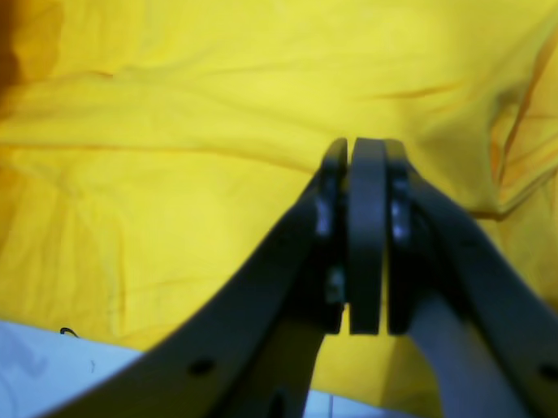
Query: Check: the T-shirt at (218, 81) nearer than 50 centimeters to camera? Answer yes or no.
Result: Yes
